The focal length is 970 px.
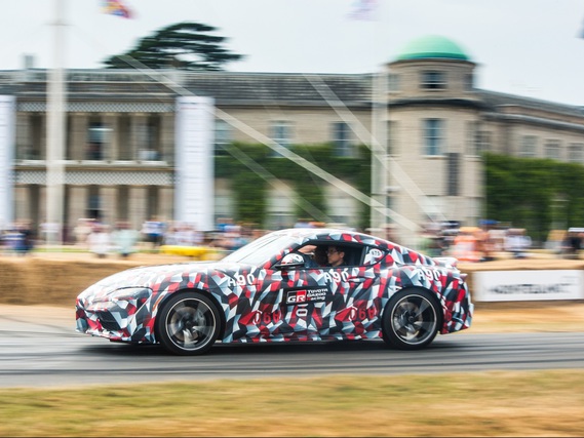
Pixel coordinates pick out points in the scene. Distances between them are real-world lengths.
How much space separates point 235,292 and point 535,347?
4.05 meters

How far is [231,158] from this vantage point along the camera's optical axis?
1802 inches

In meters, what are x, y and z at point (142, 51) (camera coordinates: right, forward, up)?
(-10.36, 66.81, 11.57)

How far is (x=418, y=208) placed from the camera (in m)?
45.6

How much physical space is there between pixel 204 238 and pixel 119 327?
19869 mm

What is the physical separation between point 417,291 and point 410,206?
114 ft

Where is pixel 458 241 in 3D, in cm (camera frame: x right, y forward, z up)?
(396, 2313, -54)

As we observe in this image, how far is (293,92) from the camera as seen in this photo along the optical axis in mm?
47099

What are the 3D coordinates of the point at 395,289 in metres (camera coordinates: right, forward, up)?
(1.17, 10.98, -0.80)

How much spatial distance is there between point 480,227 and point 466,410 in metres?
20.8

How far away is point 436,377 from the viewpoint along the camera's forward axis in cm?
896

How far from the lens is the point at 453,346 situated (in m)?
11.9

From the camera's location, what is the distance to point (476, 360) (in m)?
10.5

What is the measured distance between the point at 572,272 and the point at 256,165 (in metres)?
28.1

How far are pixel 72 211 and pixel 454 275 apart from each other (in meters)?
38.3

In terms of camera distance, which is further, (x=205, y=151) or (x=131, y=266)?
(x=205, y=151)

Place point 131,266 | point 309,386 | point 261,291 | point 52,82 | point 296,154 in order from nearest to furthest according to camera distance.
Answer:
point 309,386 → point 261,291 → point 131,266 → point 52,82 → point 296,154

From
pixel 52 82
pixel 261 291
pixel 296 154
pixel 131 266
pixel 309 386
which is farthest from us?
pixel 296 154

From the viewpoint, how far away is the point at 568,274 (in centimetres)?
1973

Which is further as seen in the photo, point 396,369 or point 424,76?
point 424,76

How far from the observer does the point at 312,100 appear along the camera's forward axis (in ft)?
154

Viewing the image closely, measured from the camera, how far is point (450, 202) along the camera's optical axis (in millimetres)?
46385
